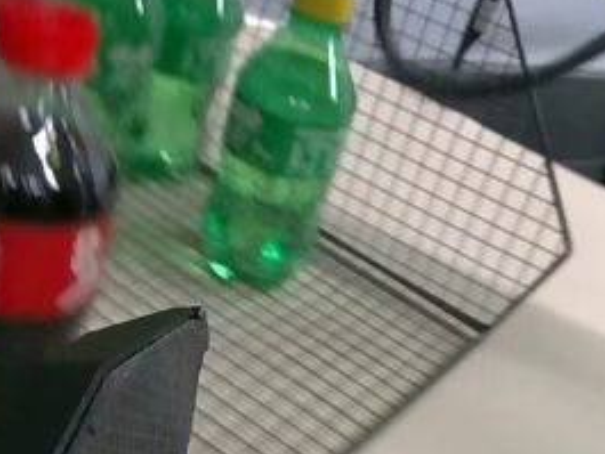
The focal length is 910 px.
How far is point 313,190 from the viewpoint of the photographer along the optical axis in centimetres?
44.1

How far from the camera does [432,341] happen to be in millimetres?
474

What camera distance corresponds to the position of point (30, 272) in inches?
11.20

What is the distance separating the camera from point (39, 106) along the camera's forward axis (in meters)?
0.279

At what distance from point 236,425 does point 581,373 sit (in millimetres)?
217

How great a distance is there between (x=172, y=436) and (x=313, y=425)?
0.300 metres

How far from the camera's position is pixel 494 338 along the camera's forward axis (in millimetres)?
494

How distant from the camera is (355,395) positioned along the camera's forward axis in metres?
0.412

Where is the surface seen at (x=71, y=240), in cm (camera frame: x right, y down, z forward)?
(-7.0, 0.4, 28.8)

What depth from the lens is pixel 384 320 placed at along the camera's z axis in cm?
47.9

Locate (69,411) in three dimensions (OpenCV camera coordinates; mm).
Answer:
(-18, 15, 74)

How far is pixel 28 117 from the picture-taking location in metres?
0.278

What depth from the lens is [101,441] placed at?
0.075 m

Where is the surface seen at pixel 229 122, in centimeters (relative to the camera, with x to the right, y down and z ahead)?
(-3.4, -4.9, 43.3)
